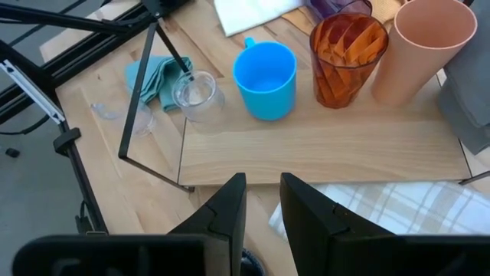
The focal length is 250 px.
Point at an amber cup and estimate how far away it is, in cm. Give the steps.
Pixel: (349, 37)
Edge pixels: (310, 36), (369, 75)
Size in the image = √((369 - 310)² + (75 - 36)²) = 71 px
Physical size ≈ 8.7 cm
Distance = focal length · physical size / size in the image = 250 · 8.7 / 71 = 30.6 cm
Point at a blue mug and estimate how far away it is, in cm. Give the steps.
Pixel: (264, 66)
Edge pixels: (262, 119), (265, 41)
Size in the image = √((265 - 262)² + (119 - 41)²) = 78 px
Physical size ≈ 11.0 cm
Distance = focal length · physical size / size in the image = 250 · 11.0 / 78 = 35.3 cm
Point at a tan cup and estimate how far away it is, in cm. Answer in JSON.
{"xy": [434, 27], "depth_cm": 29.4}
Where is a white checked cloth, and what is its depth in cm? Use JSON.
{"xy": [421, 207], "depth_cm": 33.2}
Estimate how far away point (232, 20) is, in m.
0.562
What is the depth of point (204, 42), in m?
0.561
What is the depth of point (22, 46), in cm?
212.6
